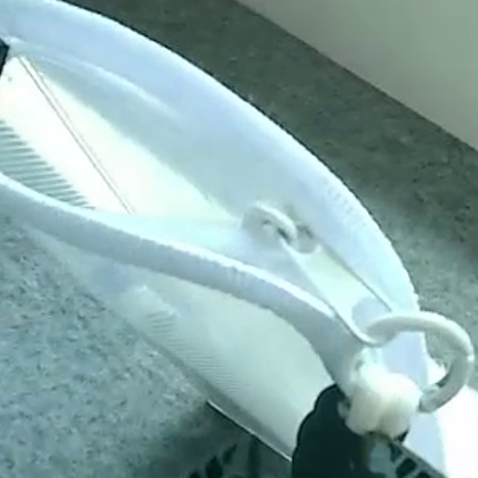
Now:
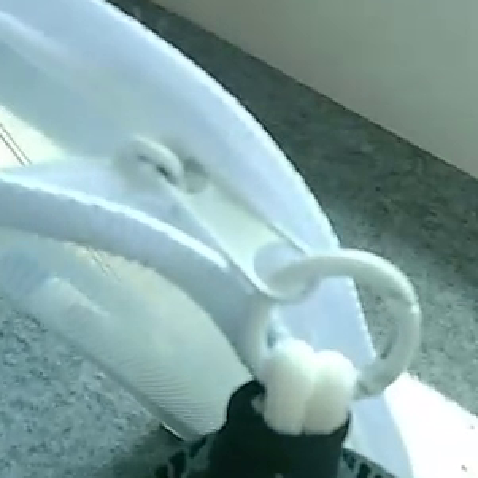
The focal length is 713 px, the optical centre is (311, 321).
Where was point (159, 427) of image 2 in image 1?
[205, 404]
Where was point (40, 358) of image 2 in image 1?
[98, 335]
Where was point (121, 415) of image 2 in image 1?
[171, 391]
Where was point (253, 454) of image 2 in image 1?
moved
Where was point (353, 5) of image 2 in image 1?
out of view
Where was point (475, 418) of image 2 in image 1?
out of view
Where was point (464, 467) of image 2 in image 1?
out of view
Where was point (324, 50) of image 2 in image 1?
[370, 38]
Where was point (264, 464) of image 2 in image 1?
moved
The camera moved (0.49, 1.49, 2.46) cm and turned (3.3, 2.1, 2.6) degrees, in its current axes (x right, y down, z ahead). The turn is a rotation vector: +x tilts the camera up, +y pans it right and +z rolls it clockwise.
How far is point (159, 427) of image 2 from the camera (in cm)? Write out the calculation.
Same point in image 1: (205, 404)
Lens distortion: small
With the camera's turn undone = (205, 404) rotated by (-3.3, -2.1, -2.6) degrees = (182, 452)
Disparity in y = 452 - 427 = 25 px
Pixels from centre = 452 - 321 = 131 px
Depth = (focal length × move down - pixels from centre × move ahead) / disparity = (713 × 1.49 - 131 × 2.46) / 25 = (1062.37 - 322.26) / 25 = 740.11 / 25 = 29.6 cm
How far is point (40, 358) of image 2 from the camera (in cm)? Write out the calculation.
Same point in image 1: (98, 335)
Lens distortion: small
With the camera's turn undone = (98, 335) rotated by (-3.3, -2.1, -2.6) degrees = (70, 387)
Disparity in x = 70 - 40 = 30 px
Pixels from centre = 70 - 311 = -241 px
Depth = (focal length × move right - pixels from centre × move ahead) / disparity = (713 × 0.49 - (-241) × 2.46) / 30 = (349.37 - (-592.86)) / 30 = 942.23 / 30 = 31.4 cm
